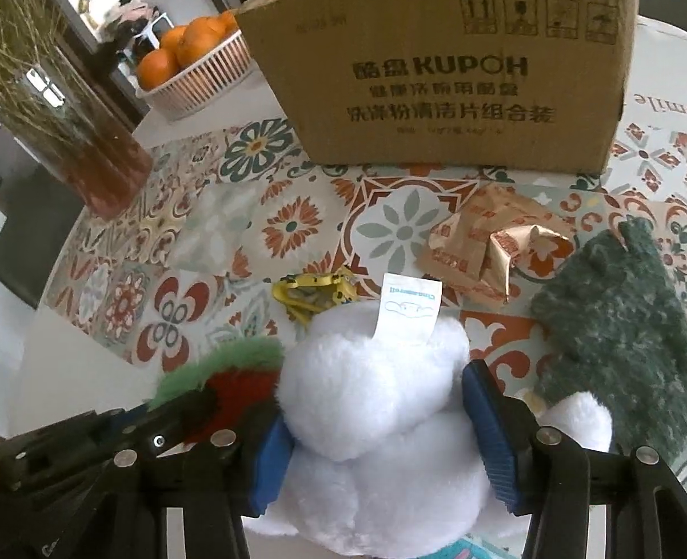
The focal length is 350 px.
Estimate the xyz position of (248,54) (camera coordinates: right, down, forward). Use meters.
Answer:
(-0.156, -0.341, 0.448)

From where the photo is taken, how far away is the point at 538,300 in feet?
0.553

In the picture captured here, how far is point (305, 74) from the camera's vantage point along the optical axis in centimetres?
20.0

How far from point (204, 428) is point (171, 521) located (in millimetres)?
148

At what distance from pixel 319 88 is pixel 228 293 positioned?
0.543 feet

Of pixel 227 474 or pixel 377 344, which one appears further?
pixel 377 344

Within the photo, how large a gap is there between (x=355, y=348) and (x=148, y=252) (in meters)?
0.334

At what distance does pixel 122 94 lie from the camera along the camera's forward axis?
1.469 metres

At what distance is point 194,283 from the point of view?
28.9cm

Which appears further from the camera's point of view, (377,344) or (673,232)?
(673,232)

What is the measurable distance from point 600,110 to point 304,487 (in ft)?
0.766

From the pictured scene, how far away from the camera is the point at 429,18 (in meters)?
0.141

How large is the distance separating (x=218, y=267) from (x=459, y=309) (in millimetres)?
197

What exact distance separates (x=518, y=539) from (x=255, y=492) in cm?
15.0

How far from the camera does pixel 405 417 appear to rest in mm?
91

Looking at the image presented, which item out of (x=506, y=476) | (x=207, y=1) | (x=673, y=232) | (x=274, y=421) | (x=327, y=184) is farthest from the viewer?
(x=207, y=1)

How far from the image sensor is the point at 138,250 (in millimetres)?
352

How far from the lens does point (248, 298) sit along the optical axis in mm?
257

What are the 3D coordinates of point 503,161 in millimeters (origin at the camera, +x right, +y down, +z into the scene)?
(110, -83, 218)

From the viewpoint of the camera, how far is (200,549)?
0.149ft

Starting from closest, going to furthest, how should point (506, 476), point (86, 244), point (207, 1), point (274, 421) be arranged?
point (506, 476), point (274, 421), point (86, 244), point (207, 1)

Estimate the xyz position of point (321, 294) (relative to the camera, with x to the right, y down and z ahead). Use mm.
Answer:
(-14, 10, 218)

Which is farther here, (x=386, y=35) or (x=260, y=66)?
(x=260, y=66)
